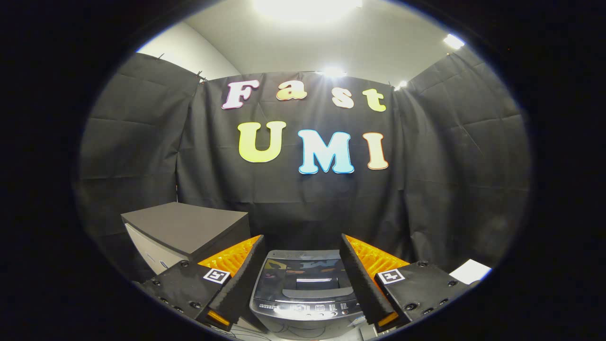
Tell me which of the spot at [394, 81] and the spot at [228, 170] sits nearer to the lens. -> the spot at [228, 170]
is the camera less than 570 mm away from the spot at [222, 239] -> yes
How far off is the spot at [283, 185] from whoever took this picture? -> 875 mm
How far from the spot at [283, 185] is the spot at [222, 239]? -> 595 mm
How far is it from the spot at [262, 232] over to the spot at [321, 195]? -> 456 mm
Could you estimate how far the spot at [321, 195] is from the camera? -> 886 mm
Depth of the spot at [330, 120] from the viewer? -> 972 mm
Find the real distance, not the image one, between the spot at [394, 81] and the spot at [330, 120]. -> 2182 mm
